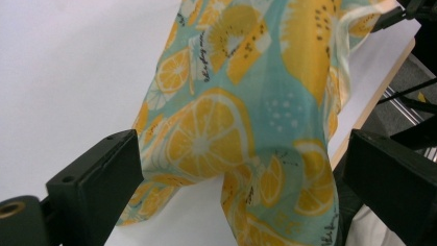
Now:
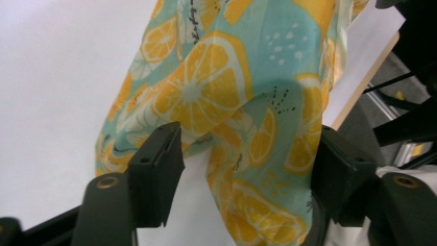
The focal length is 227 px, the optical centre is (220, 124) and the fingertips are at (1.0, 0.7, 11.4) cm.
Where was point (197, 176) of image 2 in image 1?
[212, 198]
